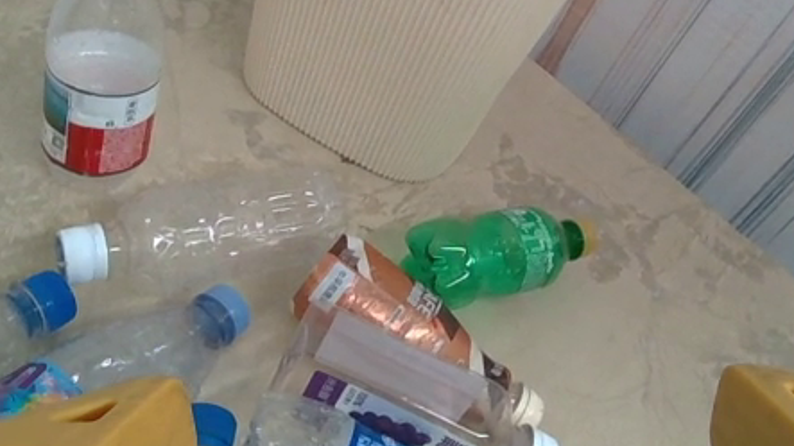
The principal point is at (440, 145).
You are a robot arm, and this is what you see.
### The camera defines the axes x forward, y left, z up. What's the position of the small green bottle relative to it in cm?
47.6, -4.9, -7.1

